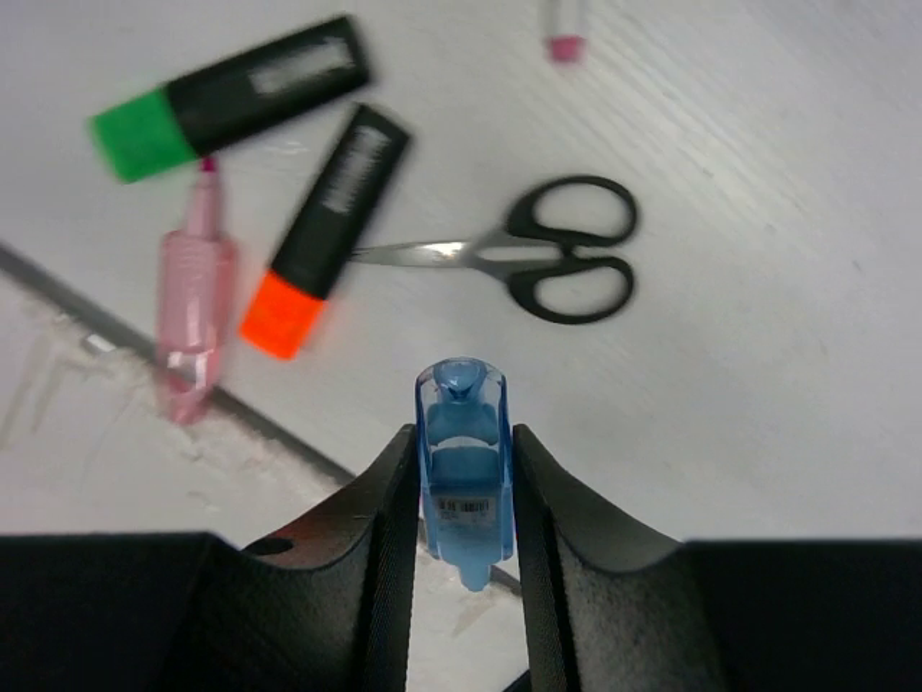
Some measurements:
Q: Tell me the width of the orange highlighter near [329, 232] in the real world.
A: Approximately 2.4cm.
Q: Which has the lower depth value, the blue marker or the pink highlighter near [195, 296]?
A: Going with the blue marker.
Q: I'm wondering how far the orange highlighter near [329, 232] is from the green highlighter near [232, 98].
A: approx 5.6cm
